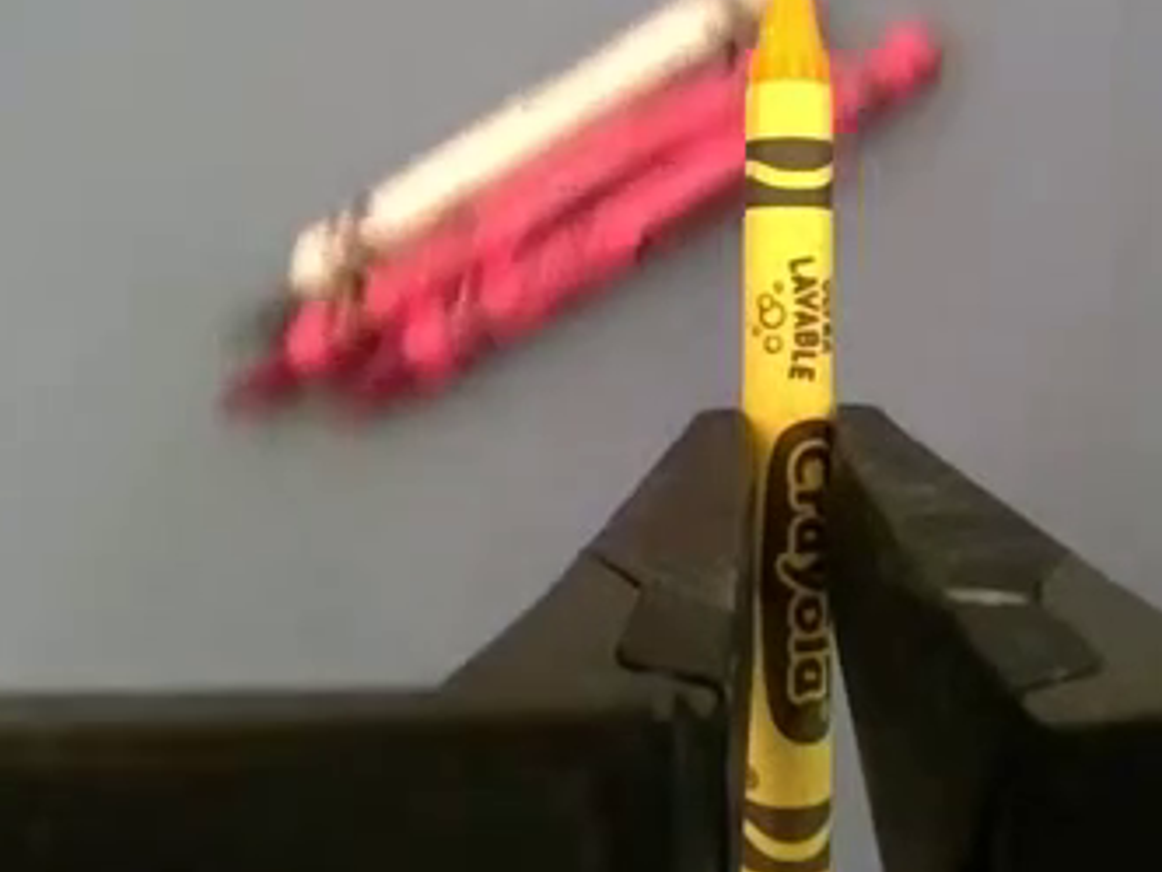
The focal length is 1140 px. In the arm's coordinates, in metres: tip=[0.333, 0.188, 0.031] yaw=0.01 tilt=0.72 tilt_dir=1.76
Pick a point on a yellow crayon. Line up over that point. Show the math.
Yellow crayon: pixel (782, 257)
Going straight down, the gripper lands at: (807, 524)
Gap right in the image: about 0.000 m
Gap up in the image: about 0.017 m
Image right, in the arm's axes = (cos(yaw), sin(yaw)) = (cos(0.01), sin(0.01)) = (1.000, 0.010)
Image up, in the arm's axes = (-sin(yaw), cos(yaw)) = (-0.010, 1.000)
Move = gap right * image right + gap up * image up = 0.000 * (1.000, 0.010) + 0.017 * (-0.010, 1.000) = (0.000, 0.017) m
Goal = tip + move = (0.333, 0.188) + (0.000, 0.017) = (0.333, 0.205) m
Length of the move = sqrt(0.000^2 + 0.017^2) = 0.017 m
Lined up before moving (within 0.02 m)? 0.017 < 0.02, so yes
